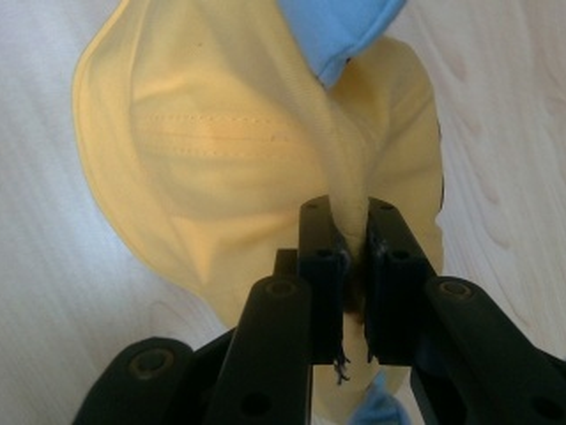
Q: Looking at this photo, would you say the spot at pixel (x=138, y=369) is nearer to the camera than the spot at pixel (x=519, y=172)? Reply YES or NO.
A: YES
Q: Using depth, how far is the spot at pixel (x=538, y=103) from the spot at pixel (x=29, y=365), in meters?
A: It's about 0.349 m.
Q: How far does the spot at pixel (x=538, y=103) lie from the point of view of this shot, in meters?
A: 0.240 m from the camera.
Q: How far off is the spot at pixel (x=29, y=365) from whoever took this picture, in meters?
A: 0.226 m from the camera.
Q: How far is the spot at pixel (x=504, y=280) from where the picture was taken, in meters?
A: 0.260 m from the camera.
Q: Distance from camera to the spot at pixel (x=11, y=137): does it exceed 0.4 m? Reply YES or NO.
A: NO
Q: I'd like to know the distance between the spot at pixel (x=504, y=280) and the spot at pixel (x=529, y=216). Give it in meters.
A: Best guess: 0.048 m.
